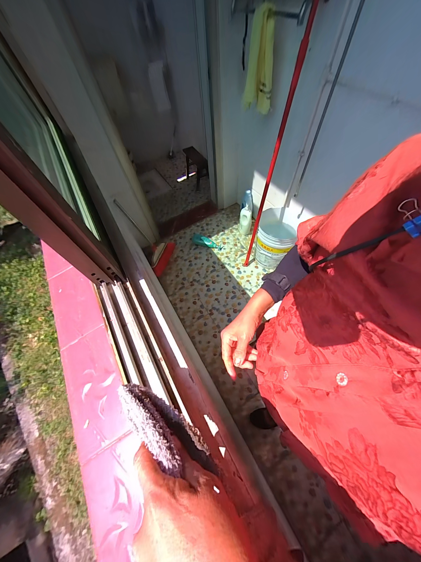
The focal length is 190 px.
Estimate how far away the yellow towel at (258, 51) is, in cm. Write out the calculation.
Edge pixels: (271, 2), (259, 112)
Physical span ~ 57.6 cm
Span in the image = sqrt((271 - 259)**2 + (112 - 2)**2) = 111 px
Distance = focal length * physical span / span in the image = 190 * 57.6 / 111 = 98.6 cm
